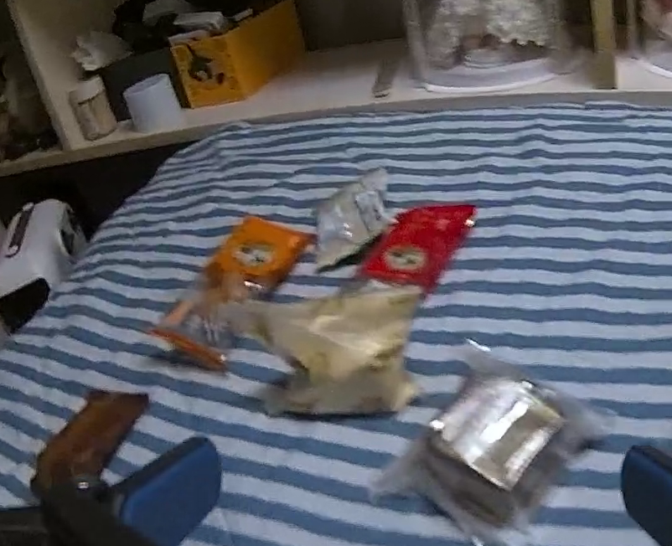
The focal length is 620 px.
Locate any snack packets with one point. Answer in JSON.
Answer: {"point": [341, 354]}
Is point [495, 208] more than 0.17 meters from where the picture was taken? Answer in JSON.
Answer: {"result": true}
